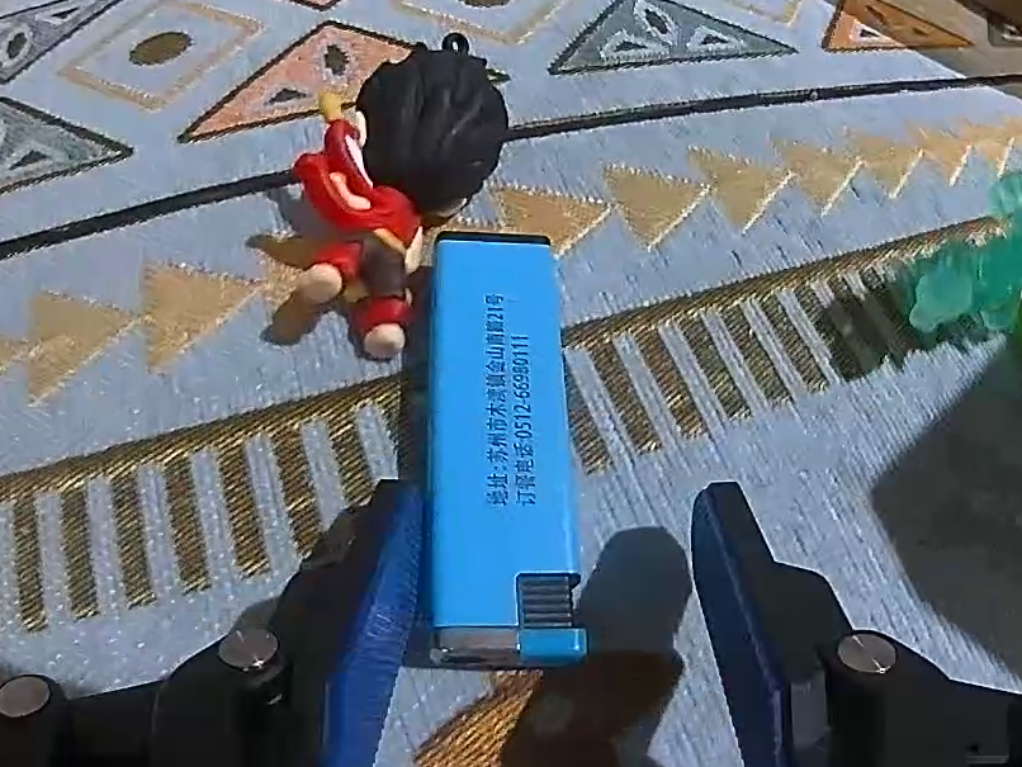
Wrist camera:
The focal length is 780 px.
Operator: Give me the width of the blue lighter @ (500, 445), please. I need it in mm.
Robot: 24 millimeters
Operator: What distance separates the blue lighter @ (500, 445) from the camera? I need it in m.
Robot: 0.124 meters
